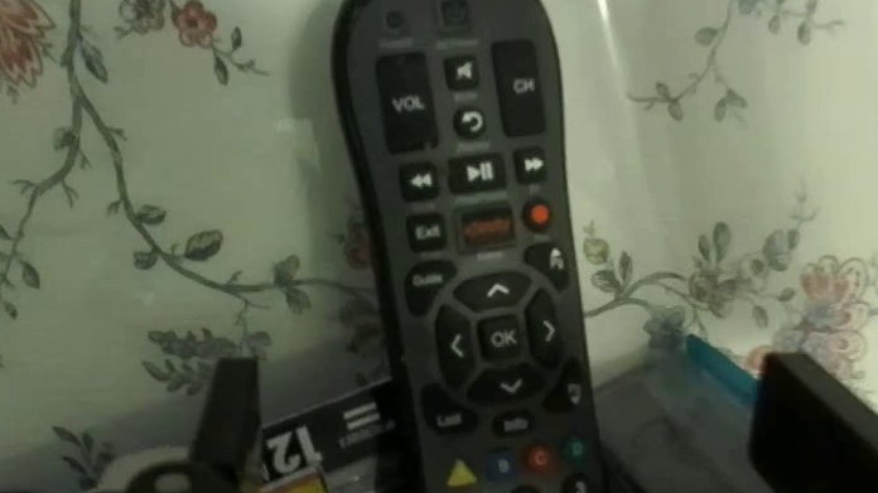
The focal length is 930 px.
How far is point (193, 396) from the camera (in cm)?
23.3
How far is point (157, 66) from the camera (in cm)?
21.5
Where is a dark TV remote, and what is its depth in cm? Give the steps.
Pixel: (448, 85)
Endpoints: (377, 285), (572, 258)
Size in pixels = sqrt((572 - 377)^2 + (285 - 258)^2) = 197 px
True size ≈ 4.5 cm
Distance = focal length * true size / size in pixels = 930 * 4.5 / 197 = 21.2 cm
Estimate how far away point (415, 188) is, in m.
0.203
